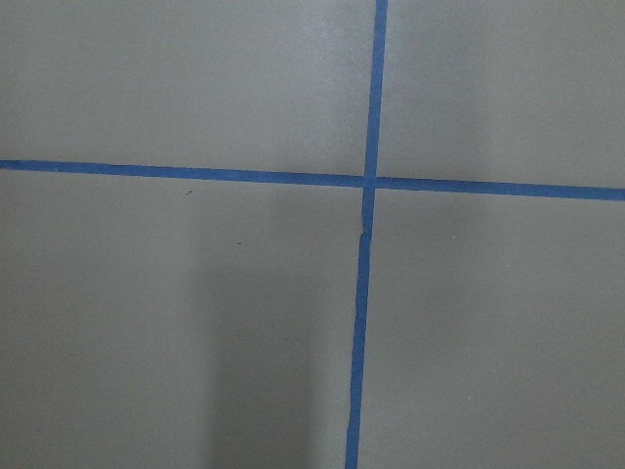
(1) Give me the depth of the spot at pixel (x=436, y=169).
1) 38.0 cm
2) 17.9 cm
Solution: 1) 38.0 cm
(2) How far is the spot at pixel (x=541, y=121) away from the spot at pixel (x=215, y=374)?
1) 18.9 cm
2) 10.3 cm
3) 63.5 cm
4) 34.7 cm
Solution: 4) 34.7 cm
(3) Estimate the camera's range to the spot at pixel (x=231, y=432).
1) 22.0 cm
2) 38.1 cm
3) 66.0 cm
Solution: 2) 38.1 cm
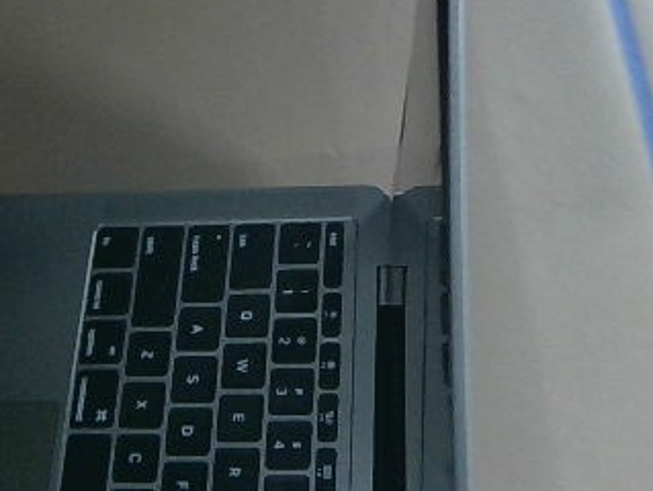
(4) Give me the depth of the spot at pixel (x=115, y=340).
1) 83.1 cm
2) 38.0 cm
Solution: 2) 38.0 cm
(5) How far is the spot at pixel (x=248, y=62) away from the spot at pixel (x=115, y=340)?
1) 15.2 cm
2) 23.2 cm
Solution: 1) 15.2 cm
(6) Estimate the camera's range to the spot at pixel (x=248, y=62).
1) 45.5 cm
2) 93.7 cm
Solution: 1) 45.5 cm
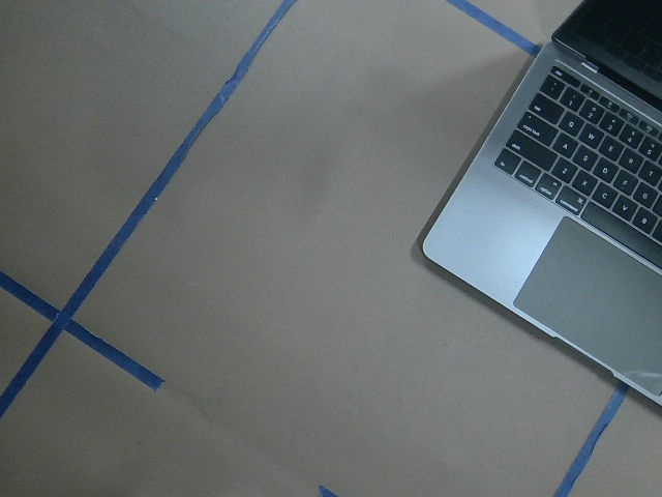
(7) Give me the depth of the spot at pixel (x=469, y=257).
1) 38.4 cm
2) 19.5 cm
Solution: 1) 38.4 cm
(8) How far is the spot at pixel (x=620, y=104) away from the spot at pixel (x=30, y=105)?
1) 160.2 cm
2) 48.5 cm
3) 107.5 cm
4) 72.2 cm
Solution: 2) 48.5 cm
(9) Estimate the camera's range to the spot at pixel (x=362, y=116).
1) 39.7 cm
2) 20.5 cm
Solution: 1) 39.7 cm
